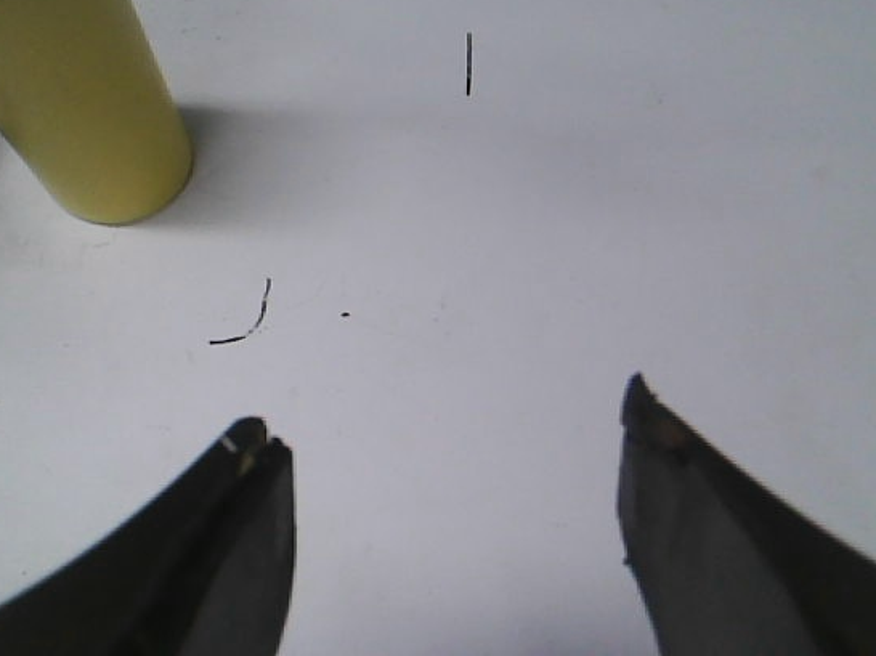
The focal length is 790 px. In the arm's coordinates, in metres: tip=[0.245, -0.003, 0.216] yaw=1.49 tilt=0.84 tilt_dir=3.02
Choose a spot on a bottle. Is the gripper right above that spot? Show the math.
Bottle: pixel (48, 47)
Going straight down, the gripper lands at: (435, 588)
Offset right in the picture ~ -0.119 m
Offset up in the picture ~ 0.146 m
Picture right, in the arm's axes = (cos(yaw), sin(yaw)) = (cos(1.49), sin(1.49)) = (0.081, 0.997)
Picture up, in the arm's axes = (-sin(yaw), cos(yaw)) = (-0.997, 0.081)
Move = offset right * picture right + offset up * picture up = -0.119 * (0.081, 0.997) + 0.146 * (-0.997, 0.081) = (-0.155, -0.107) m
New position = tip + move = (0.245, -0.003) + (-0.155, -0.107) = (0.090, -0.110) m
Distance to move = sqrt((-0.155)**2 + (-0.107)**2) = 0.188 m
Lined up (within 0.02 m)? 0.188 >= 0.02, so no
